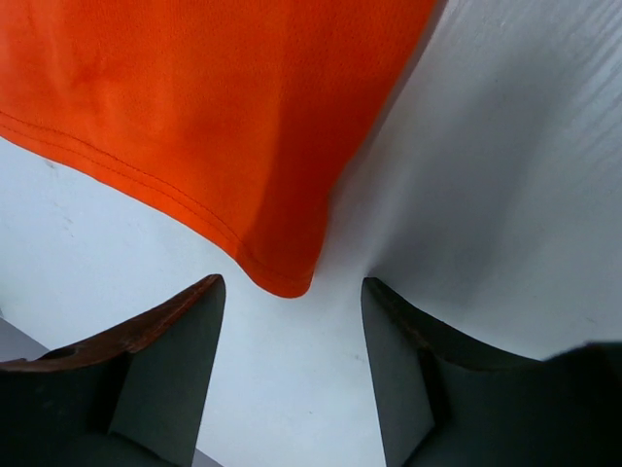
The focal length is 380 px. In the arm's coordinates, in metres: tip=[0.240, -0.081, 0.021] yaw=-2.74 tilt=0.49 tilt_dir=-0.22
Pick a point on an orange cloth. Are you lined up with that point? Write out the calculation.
Orange cloth: at (225, 111)
Where the gripper would land: (293, 282)
Gap right in the image ~ -0.025 m
Gap up in the image ~ 0.062 m
Image right, in the arm's axes = (cos(yaw), sin(yaw)) = (cos(-2.74), sin(-2.74)) = (-0.920, -0.391)
Image up, in the arm's axes = (-sin(yaw), cos(yaw)) = (0.391, -0.920)
Move = gap right * image right + gap up * image up = -0.025 * (-0.920, -0.391) + 0.062 * (0.391, -0.920) = (0.047, -0.047) m
Target = tip + move = (0.240, -0.081) + (0.047, -0.047) = (0.287, -0.128) m
Distance to move = sqrt(0.047**2 + (-0.047)**2) = 0.066 m
Lined up (within 0.02 m)? 0.066 >= 0.02, so no
